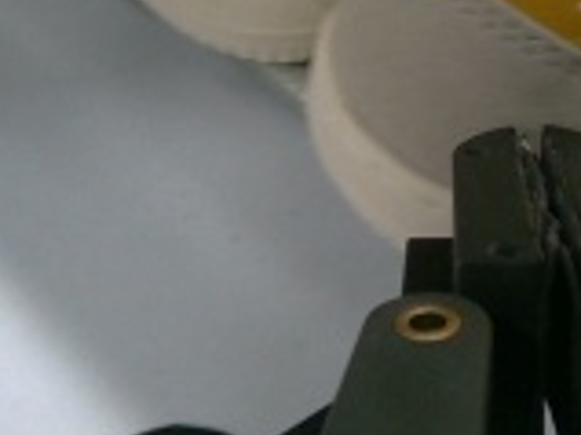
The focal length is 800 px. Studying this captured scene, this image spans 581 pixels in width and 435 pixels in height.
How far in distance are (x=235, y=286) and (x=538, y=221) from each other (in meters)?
0.08

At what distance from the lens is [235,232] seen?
0.15 metres

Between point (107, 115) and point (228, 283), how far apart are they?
0.04m

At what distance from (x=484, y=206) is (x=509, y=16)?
29 mm

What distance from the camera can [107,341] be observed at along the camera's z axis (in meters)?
0.14

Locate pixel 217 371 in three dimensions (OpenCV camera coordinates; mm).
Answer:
(-11, 25, 139)

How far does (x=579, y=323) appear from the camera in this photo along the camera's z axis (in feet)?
0.23

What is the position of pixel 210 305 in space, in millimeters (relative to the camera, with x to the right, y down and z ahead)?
(-13, 15, 145)

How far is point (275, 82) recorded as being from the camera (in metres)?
0.17

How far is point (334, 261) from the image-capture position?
0.486ft

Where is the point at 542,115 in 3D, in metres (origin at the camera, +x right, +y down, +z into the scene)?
(0.029, -0.012, 0.089)

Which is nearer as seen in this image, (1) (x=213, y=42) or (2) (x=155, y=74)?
(1) (x=213, y=42)

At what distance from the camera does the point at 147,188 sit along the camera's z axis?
15.8 centimetres

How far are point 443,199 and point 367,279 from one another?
0.05m

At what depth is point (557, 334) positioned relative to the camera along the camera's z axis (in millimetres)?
76

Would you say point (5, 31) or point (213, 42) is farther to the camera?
point (5, 31)

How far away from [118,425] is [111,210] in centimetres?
4.0

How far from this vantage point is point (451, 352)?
64 mm

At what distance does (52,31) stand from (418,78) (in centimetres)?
10.9

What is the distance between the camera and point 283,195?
0.16 m
